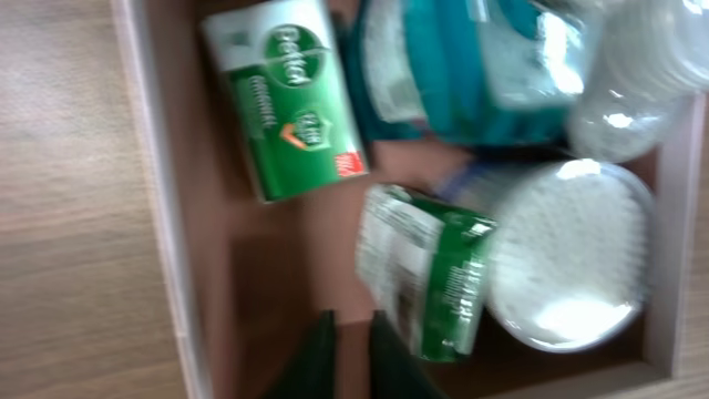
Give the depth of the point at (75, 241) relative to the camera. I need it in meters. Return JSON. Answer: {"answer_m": 0.186}
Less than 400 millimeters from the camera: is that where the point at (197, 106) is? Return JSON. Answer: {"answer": true}
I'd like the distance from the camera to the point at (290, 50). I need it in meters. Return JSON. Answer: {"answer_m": 0.164}
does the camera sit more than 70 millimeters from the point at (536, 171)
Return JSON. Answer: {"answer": true}
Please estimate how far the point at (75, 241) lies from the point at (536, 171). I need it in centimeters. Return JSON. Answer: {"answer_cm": 22.4}
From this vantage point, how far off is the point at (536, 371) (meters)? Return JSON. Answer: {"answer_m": 0.163}
